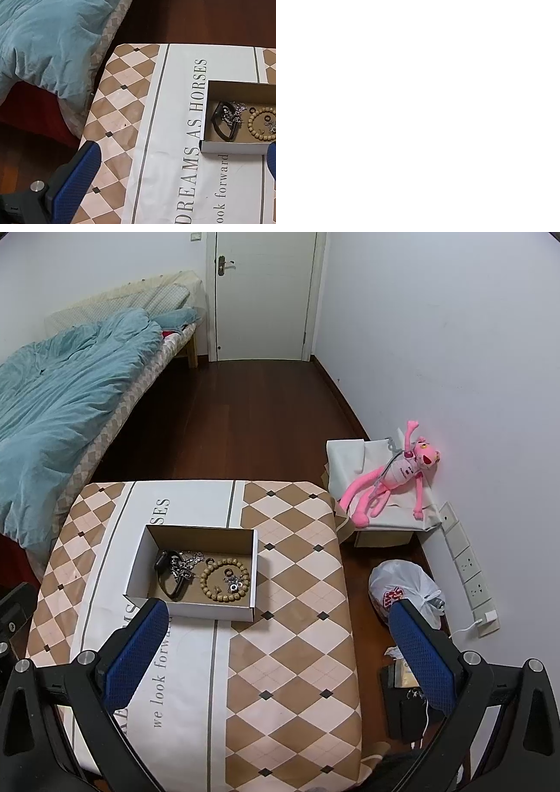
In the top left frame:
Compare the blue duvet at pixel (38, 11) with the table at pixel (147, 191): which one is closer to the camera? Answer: The table.
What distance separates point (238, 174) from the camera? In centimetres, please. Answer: 33.5 centimetres.
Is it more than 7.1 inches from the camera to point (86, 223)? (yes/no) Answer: Yes.
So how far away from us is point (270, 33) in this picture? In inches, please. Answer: 39.7 inches.
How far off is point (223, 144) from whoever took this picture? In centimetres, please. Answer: 30.7 centimetres.
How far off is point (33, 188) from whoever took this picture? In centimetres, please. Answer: 7.8 centimetres.
